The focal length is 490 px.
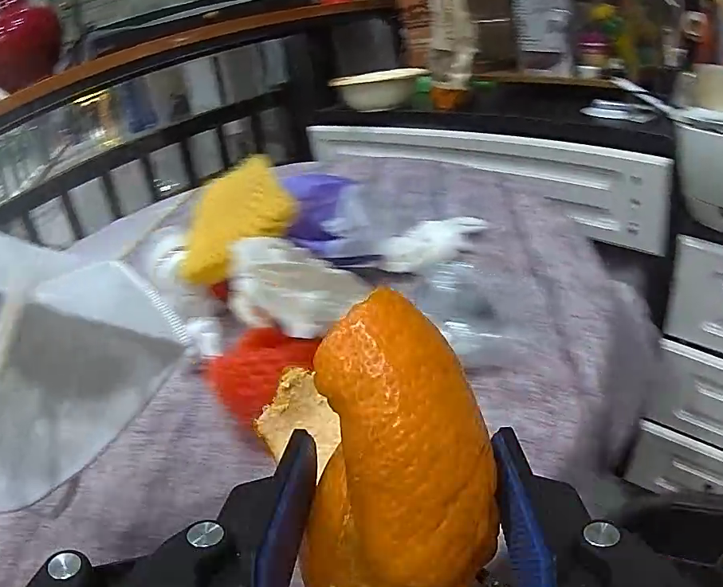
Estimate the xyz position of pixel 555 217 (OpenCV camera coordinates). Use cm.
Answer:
(18.5, -7.6, 44.4)

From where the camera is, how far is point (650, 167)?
56.0 cm

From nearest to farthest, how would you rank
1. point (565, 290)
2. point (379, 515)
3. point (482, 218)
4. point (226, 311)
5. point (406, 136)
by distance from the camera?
point (379, 515), point (565, 290), point (226, 311), point (482, 218), point (406, 136)

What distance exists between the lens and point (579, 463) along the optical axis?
22.1cm

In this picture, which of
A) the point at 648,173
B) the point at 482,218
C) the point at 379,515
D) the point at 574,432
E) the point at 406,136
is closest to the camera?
the point at 379,515

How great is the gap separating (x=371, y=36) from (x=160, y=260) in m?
1.260

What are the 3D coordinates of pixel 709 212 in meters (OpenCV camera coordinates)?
(0.454, -0.116, 0.523)

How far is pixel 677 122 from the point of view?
0.502 meters

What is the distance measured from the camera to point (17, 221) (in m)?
1.187

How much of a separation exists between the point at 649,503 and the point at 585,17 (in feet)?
2.759

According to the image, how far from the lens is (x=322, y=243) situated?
1.108 feet

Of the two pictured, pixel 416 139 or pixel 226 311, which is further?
pixel 416 139

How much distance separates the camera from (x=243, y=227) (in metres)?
0.330

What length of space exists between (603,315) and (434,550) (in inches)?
10.44

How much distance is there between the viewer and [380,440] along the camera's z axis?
0.088 metres

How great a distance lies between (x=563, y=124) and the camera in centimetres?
65.0

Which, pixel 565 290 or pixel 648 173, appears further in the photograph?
pixel 648 173

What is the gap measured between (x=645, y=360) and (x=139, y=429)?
38.9 centimetres

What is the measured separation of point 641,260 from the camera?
64.4 cm

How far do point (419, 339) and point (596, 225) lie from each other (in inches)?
26.35

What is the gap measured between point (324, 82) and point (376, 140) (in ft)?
2.410

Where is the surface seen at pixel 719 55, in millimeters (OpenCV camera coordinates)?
(643, -458, 646)

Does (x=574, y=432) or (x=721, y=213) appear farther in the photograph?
(x=721, y=213)
